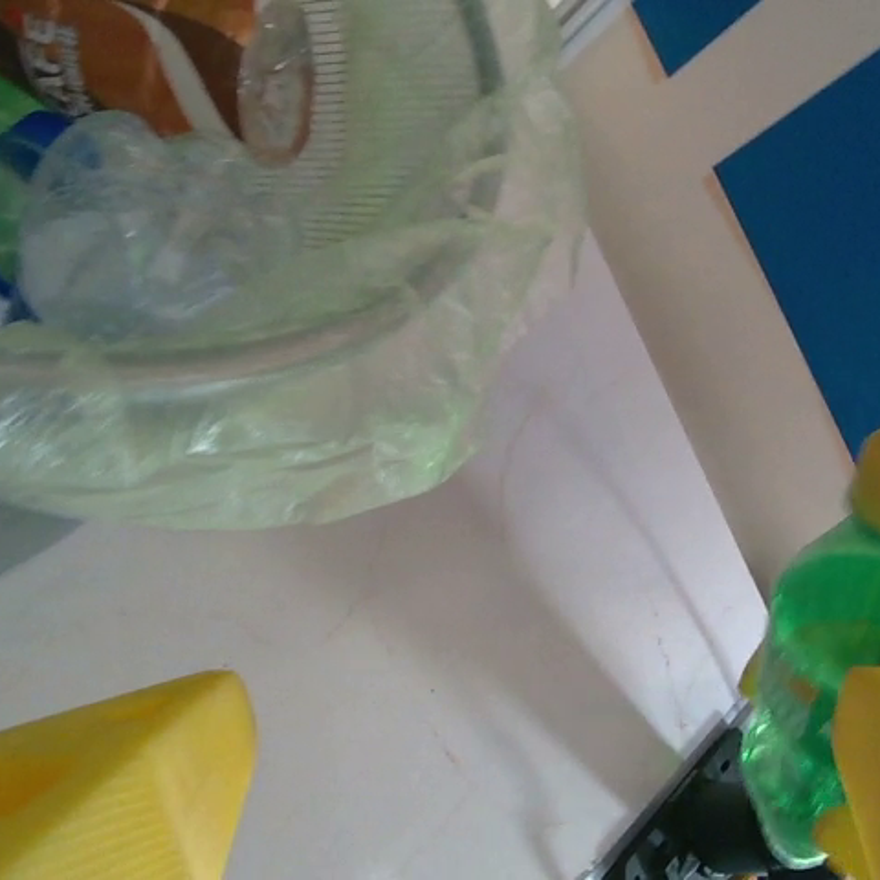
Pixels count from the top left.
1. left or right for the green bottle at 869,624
Right.
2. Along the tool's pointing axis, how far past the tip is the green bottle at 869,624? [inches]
3.1 inches.
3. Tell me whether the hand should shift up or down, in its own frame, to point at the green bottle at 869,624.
Down.
